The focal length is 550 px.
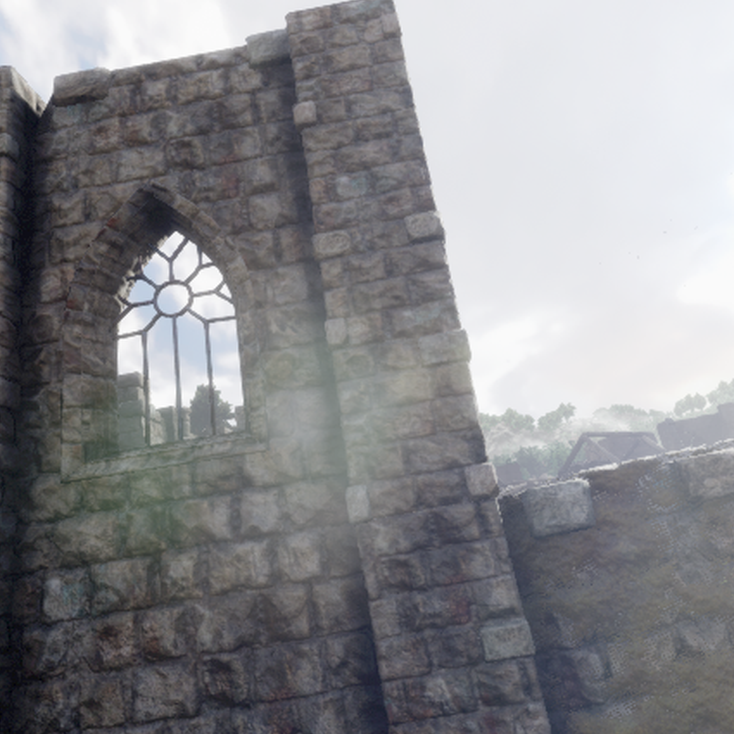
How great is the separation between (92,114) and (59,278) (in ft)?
7.31

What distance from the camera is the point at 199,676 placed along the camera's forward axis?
16.4ft

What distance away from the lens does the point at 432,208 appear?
583cm

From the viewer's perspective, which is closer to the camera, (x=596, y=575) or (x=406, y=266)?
(x=596, y=575)

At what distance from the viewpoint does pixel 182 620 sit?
5.16m

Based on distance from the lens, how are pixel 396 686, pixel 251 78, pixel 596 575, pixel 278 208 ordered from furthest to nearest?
1. pixel 251 78
2. pixel 278 208
3. pixel 596 575
4. pixel 396 686

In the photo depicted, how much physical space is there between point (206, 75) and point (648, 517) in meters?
7.13

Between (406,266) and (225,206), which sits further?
(225,206)

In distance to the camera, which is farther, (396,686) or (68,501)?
(68,501)

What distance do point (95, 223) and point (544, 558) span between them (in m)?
6.08

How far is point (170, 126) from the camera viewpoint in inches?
273

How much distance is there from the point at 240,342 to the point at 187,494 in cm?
172

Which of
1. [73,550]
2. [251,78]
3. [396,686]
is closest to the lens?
[396,686]

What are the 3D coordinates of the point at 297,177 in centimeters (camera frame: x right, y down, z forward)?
(-77, -218, 651)

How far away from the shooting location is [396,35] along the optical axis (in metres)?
6.51

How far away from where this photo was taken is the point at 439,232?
18.6ft

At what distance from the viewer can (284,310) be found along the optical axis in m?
6.02

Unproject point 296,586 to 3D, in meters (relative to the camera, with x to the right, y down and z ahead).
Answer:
(-0.65, 2.06, 5.15)

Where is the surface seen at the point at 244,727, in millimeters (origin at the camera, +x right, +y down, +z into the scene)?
(-1068, 3186, 4826)

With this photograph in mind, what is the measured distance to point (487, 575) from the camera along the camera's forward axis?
4699 mm

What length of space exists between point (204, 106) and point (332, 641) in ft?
20.4

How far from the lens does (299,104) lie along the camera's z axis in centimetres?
633

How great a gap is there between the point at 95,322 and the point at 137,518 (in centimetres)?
237
